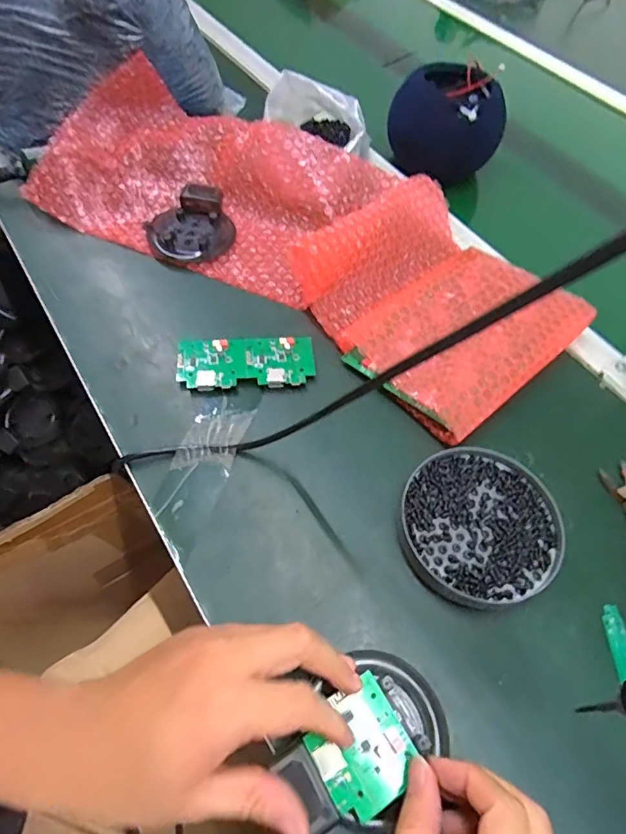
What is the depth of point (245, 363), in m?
0.430
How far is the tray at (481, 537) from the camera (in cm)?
36.1
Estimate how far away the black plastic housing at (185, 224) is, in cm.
51.8
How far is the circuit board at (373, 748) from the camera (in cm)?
28.0
